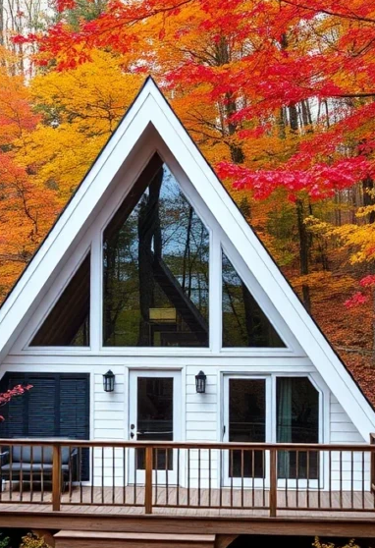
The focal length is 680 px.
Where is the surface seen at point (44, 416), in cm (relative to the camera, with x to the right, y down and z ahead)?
(-224, 224, 1044)

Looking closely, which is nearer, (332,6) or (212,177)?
(332,6)

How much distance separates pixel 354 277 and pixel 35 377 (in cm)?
1558

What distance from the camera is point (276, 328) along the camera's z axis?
1041 centimetres

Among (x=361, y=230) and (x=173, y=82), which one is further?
(x=361, y=230)

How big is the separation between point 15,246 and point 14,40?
29.6 ft

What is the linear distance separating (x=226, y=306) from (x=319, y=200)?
386 inches

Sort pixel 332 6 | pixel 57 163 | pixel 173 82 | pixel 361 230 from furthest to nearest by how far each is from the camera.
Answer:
pixel 57 163, pixel 361 230, pixel 173 82, pixel 332 6

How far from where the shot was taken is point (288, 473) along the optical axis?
10.2 metres

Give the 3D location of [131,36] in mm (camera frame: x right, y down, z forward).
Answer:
(-680, -2789, 8322)

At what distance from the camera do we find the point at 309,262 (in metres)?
22.4

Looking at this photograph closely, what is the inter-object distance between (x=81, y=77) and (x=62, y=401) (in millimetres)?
9216

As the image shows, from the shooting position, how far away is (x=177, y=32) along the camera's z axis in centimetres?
1635

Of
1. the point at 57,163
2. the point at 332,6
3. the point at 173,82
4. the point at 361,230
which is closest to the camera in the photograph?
the point at 332,6

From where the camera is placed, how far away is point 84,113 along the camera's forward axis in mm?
17187

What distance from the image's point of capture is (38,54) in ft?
37.2

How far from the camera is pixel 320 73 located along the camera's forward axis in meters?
8.17

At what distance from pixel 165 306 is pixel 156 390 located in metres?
1.32

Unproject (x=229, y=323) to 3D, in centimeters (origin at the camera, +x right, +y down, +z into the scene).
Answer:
(64, 77, 1055)

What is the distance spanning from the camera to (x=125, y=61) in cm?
1721

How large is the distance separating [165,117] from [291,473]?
565 cm

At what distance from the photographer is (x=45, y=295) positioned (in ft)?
34.8

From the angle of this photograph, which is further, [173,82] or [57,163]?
[57,163]
